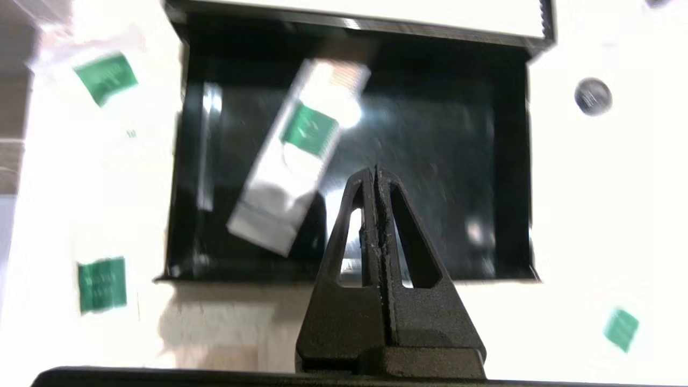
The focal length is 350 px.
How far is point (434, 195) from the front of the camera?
0.805ft

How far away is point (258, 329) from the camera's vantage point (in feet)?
0.734

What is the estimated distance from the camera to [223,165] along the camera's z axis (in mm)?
226

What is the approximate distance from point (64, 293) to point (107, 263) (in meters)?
0.028

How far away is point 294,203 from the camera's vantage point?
22.9 centimetres

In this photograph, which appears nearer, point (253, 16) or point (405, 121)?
point (253, 16)

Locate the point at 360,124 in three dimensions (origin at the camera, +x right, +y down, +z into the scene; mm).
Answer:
(11, -51, 244)

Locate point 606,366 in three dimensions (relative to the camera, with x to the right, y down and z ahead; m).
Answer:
(0.182, 0.116, 0.241)

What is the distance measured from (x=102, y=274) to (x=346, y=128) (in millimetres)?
176

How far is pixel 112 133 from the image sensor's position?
0.717ft

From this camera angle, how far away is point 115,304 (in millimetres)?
205

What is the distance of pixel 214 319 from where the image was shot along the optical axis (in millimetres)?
220

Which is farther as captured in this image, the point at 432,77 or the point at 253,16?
the point at 432,77

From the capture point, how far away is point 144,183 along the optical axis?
21.7cm

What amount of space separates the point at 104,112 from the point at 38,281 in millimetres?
107

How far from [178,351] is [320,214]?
0.393 ft

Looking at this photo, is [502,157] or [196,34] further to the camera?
[502,157]

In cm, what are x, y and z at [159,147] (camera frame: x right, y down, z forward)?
(-11.7, -3.3, 22.2)

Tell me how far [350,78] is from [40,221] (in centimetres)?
21.0

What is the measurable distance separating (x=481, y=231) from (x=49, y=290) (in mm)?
272

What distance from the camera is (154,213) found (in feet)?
0.708
